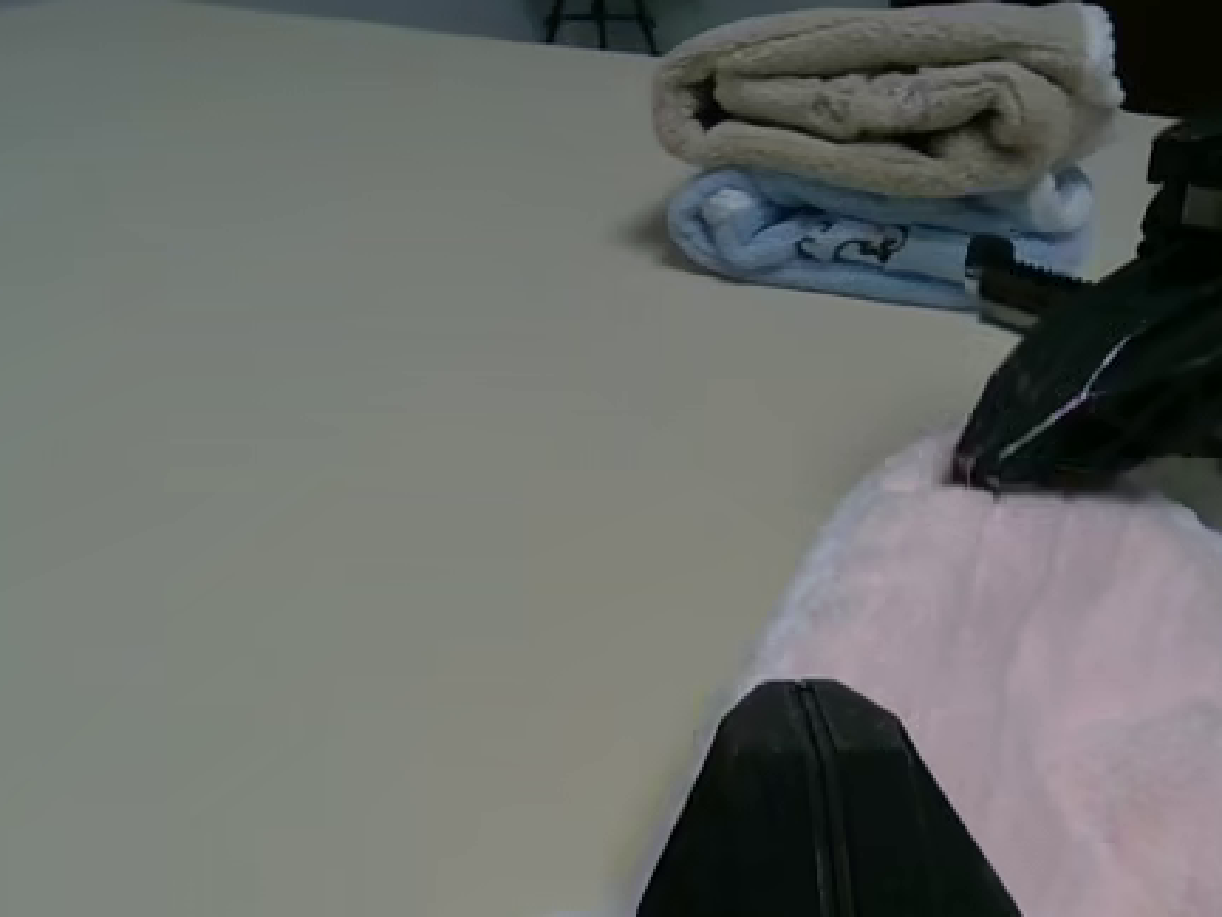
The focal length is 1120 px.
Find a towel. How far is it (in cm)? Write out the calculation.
Position in the image: (934, 100)
Opposite edges: (654, 116), (1117, 92)
Apparent span = √((1117 - 654)² + (116 - 92)²) = 464 px
Real span ≈ 16.8 cm
Distance from the camera = focal length × real span / apparent span = 1120 × 16.8 / 464 = 40.6 cm
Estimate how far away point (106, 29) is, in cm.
79.3
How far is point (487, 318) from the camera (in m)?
0.405
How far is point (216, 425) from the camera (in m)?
0.338
